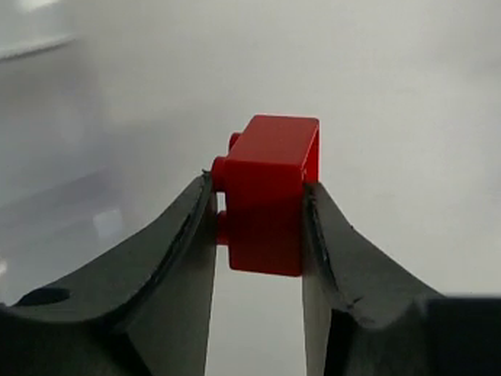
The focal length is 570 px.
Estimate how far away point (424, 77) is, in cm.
40.0
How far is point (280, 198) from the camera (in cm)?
13.8
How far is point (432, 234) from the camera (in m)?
0.420
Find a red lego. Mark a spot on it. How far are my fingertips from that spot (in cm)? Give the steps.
Where the fingertips would meet: pixel (260, 190), depth ≈ 14.9 cm
Red lego: pixel (273, 164), depth ≈ 13.5 cm
Forward = object depth − fingertip depth = 13.5 − 14.9 = -1.4 cm
Right of the fingertips ≈ 0.4 cm
Down from the fingertips ≈ -0.8 cm
Total distance = √(forward² + right² + down²) = √((-1.4)² + 0.4² + (-0.8)²) = 1.7 cm
